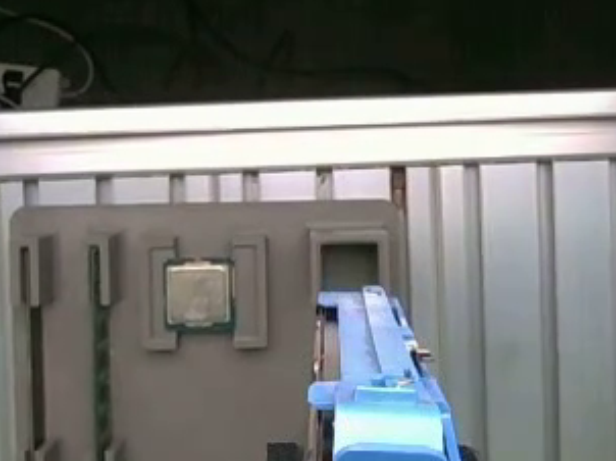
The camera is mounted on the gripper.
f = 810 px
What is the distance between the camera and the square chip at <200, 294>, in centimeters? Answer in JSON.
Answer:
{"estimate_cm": 42.3}
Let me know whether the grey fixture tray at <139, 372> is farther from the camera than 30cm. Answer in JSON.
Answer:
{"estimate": true}
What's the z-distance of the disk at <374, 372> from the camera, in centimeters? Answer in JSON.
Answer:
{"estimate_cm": 16.1}
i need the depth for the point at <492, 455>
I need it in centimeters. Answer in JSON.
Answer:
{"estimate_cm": 44.9}
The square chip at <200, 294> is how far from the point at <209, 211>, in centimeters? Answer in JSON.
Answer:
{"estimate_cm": 4.4}
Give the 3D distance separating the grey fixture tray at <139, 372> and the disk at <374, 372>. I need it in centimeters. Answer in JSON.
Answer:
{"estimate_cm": 29.9}
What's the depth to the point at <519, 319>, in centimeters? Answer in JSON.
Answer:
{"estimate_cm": 44.2}
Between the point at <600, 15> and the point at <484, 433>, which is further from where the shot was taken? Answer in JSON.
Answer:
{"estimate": "point at <600, 15>"}
